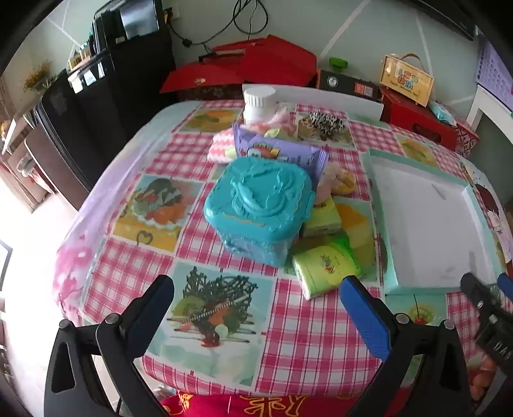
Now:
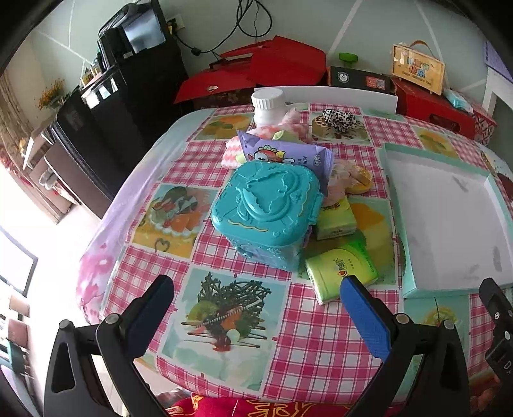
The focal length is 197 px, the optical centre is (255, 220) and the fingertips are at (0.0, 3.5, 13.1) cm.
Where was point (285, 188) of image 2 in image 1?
[280, 184]
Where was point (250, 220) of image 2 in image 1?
[246, 215]
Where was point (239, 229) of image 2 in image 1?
[234, 223]
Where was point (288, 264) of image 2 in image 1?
[277, 259]
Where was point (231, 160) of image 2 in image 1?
[218, 154]
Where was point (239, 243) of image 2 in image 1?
[230, 237]
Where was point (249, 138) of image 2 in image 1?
[244, 133]
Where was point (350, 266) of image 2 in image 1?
[336, 262]
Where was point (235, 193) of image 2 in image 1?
[230, 187]
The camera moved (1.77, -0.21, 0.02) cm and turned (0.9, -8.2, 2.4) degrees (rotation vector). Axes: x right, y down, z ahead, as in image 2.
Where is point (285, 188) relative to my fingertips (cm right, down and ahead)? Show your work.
In image 1: (280, 184)
Lens distortion: small
Corrected for the turn = (280, 184) rotated by (-0.9, 8.2, -2.4) degrees = (308, 185)
Shift in x = 308 - 285 = 23 px
Pixels from centre = 308 - 255 = 53 px
Depth = (focal length * move right - pixels from centre * move ahead) / shift = (197 * 1.77 - 53 * 0.02) / 23 = (348.69 - 1.06) / 23 = 347.63 / 23 = 15.1 cm
Right of the camera = (x - centre x) * depth / focal length = (285 - 255) * 15.1 / 197 = 2.3 cm
Down from the camera = (y - centre y) * depth / focal length = (188 - 220) * 15.1 / 197 = -2.5 cm
Offset = (right, down, depth) - fingertips = (2.3, -2.5, 15.1) - (0.0, 3.5, 13.1) = (2.3, -6.0, 2.0) cm
If I closed now, would that point be between the fingertips? no
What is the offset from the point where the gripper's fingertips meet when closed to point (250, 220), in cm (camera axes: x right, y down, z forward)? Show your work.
In image 1: (246, 215)
Lens distortion: small
Corrected for the turn = (246, 215) rotated by (-0.9, 8.2, -2.4) degrees = (274, 218)
Shift in x = 274 - 250 = 24 px
Pixels from centre = 274 - 255 = 19 px
Depth = (focal length * move right - pixels from centre * move ahead) / shift = (197 * 1.77 - 19 * 0.02) / 24 = (348.69 - 0.38) / 24 = 348.31 / 24 = 14.5 cm
Right of the camera = (x - centre x) * depth / focal length = (250 - 255) * 14.5 / 197 = -0.4 cm
Down from the camera = (y - centre y) * depth / focal length = (220 - 220) * 14.5 / 197 = 0.0 cm
Offset = (right, down, depth) - fingertips = (-0.4, 0.0, 14.5) - (0.0, 3.5, 13.1) = (-0.4, -3.5, 1.4) cm
If I closed now, would that point be between the fingertips? no
